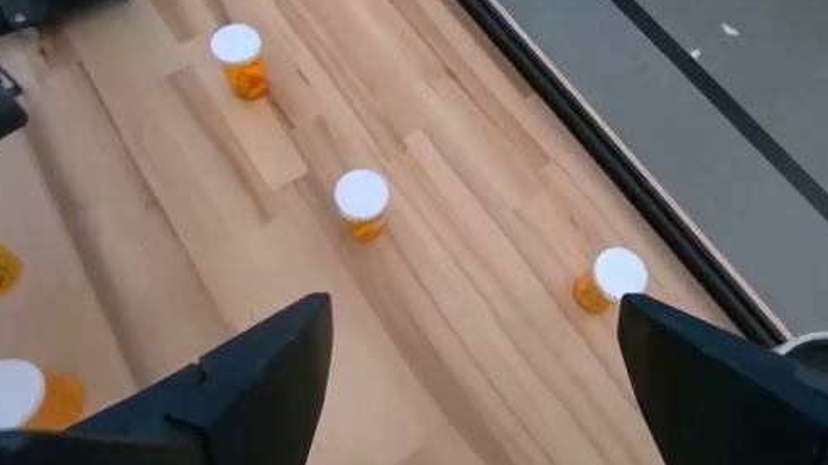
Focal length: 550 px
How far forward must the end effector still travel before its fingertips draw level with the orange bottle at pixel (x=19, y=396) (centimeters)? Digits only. 18.5
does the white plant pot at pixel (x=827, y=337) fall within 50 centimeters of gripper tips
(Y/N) Y
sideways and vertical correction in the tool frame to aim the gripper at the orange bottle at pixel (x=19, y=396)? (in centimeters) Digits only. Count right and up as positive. (-27.1, -16.9)
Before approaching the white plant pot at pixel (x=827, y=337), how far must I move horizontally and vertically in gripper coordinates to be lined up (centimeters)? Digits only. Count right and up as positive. (26.2, -15.1)
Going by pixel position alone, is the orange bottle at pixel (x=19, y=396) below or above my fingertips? below
